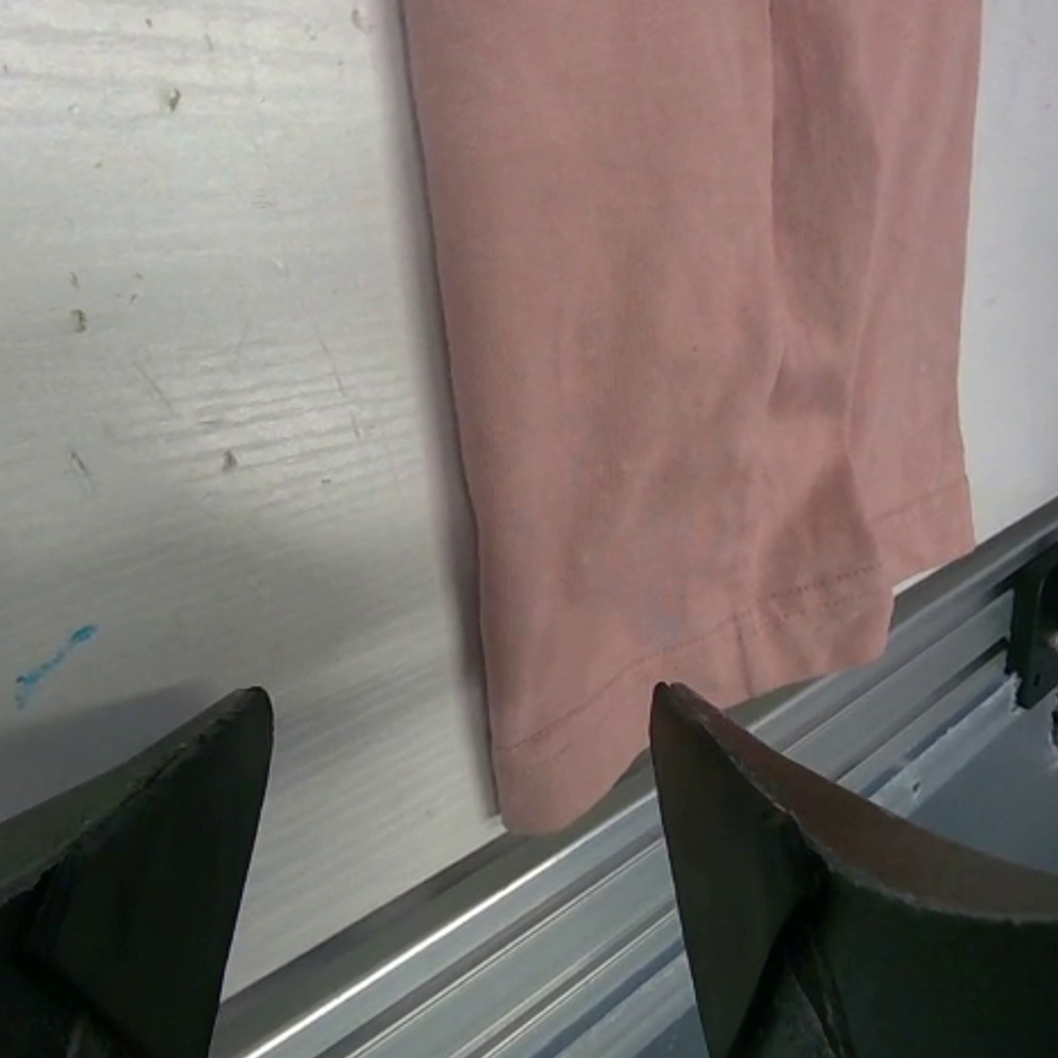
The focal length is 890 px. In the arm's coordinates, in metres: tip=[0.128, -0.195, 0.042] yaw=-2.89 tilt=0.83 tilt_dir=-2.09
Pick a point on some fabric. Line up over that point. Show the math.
Fabric: pixel (701, 202)
Spot straight below the gripper: (358, 633)
Error right in the image: about 0.075 m
Error up in the image: about 0.084 m
Image right, in the arm's axes = (cos(yaw), sin(yaw)) = (cos(-2.89), sin(-2.89)) = (-0.969, -0.249)
Image up, in the arm's axes = (-sin(yaw), cos(yaw)) = (0.249, -0.969)
Move = error right * image right + error up * image up = 0.075 * (-0.969, -0.249) + 0.084 * (0.249, -0.969) = (-0.052, -0.100) m
Goal = tip + move = (0.128, -0.195) + (-0.052, -0.100) = (0.076, -0.295) m
Distance to move = sqrt((-0.052)^2 + (-0.100)^2) = 0.113 m
Lined up before moving (within 0.02 m)? 0.113 >= 0.02, so no
